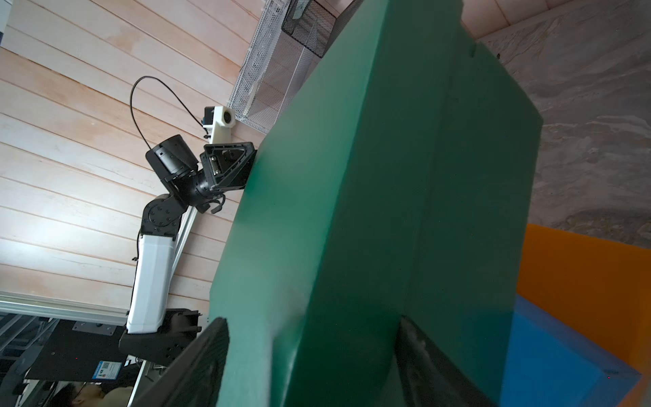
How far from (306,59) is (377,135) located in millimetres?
692

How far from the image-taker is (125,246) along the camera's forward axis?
0.685m

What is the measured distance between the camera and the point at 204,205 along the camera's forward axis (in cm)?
45.4

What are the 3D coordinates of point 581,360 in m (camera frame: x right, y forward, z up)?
(0.158, 0.135, -0.088)

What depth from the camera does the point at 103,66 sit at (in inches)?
23.19

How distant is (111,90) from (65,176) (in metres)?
0.247

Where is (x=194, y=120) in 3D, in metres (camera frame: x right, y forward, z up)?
(-0.354, 0.682, 0.223)

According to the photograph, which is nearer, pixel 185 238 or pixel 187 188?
pixel 187 188

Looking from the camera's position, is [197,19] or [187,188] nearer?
[187,188]

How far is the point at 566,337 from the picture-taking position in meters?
0.156

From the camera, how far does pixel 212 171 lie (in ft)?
1.157

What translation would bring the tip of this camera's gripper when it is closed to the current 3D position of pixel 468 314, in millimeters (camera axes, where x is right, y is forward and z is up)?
(78, 20, -3)

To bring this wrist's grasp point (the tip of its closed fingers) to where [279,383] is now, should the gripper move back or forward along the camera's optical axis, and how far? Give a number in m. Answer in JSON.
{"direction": "back", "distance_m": 0.020}

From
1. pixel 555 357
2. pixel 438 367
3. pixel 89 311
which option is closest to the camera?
pixel 438 367

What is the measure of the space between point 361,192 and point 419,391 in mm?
64

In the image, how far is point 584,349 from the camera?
0.148 metres

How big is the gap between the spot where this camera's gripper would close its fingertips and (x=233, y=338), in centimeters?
6.6

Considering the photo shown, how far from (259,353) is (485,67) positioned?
0.557ft

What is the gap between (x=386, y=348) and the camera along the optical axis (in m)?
0.090

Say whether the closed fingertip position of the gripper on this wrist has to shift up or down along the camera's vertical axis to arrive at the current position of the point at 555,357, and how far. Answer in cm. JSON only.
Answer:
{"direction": "down", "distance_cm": 4.1}

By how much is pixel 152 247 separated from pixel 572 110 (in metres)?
0.700

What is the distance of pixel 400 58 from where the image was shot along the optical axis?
8.9cm

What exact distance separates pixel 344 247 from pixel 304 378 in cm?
4.2

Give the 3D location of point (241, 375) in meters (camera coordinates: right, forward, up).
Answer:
(-0.033, 0.103, -0.074)

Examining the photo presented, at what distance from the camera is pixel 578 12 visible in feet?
1.207

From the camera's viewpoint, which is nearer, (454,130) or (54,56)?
(454,130)

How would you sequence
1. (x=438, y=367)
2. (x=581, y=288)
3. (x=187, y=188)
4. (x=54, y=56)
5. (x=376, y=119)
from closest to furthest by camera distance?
(x=438, y=367), (x=376, y=119), (x=581, y=288), (x=187, y=188), (x=54, y=56)
